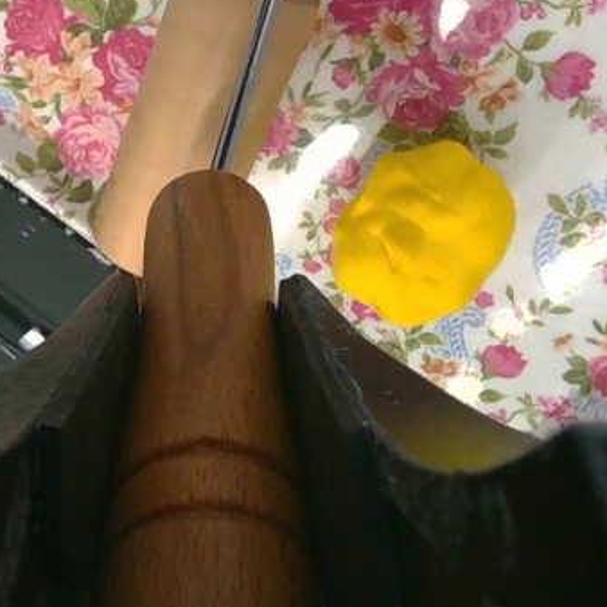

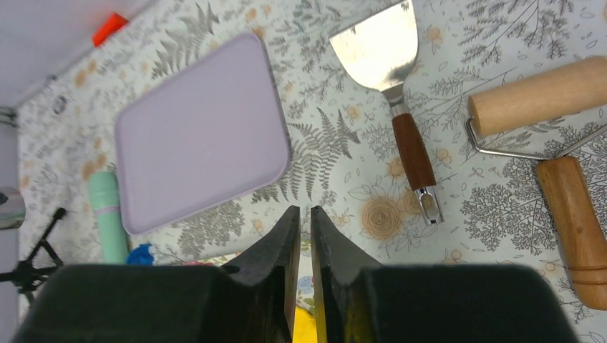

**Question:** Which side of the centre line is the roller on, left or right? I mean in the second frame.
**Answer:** right

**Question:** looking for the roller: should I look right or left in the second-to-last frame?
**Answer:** left

